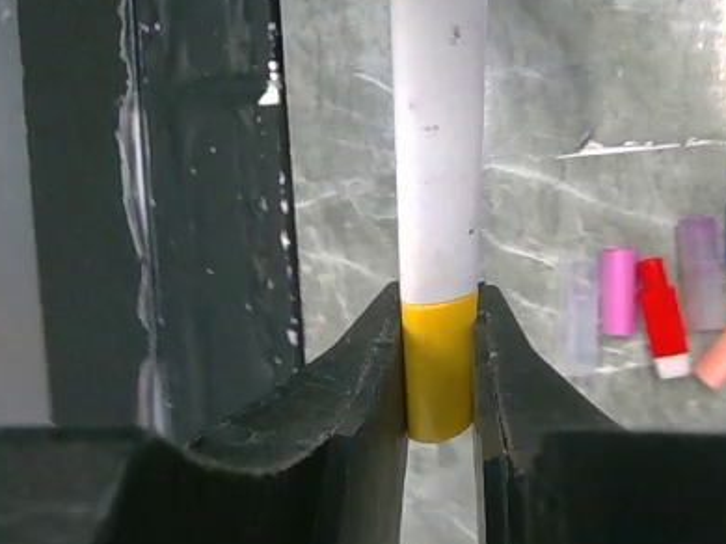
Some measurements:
Is the yellow cap at 438,373 farther from the camera than the table at 604,47, or is it the other way around? Answer in a sentence.
Answer: Of the yellow cap at 438,373 and the table at 604,47, the one with the larger depth is the table.
How far from the camera would you say the white pen barrel at 438,47 is, in cm? Round it. Answer in a sentence.
Answer: The photo places the white pen barrel at 438,47 at a depth of 10cm.
camera to point 596,32 distance pls
Answer in cm. Round it. Answer in a sentence.
Answer: Seen from the camera, point 596,32 lies at a depth of 25cm.
